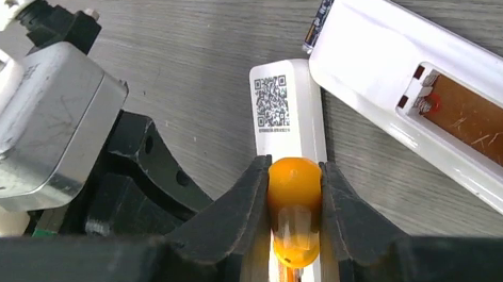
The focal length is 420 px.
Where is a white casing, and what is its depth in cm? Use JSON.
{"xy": [373, 43], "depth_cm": 17.6}
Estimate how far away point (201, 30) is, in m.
0.275
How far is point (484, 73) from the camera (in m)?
0.150
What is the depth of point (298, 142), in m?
0.203
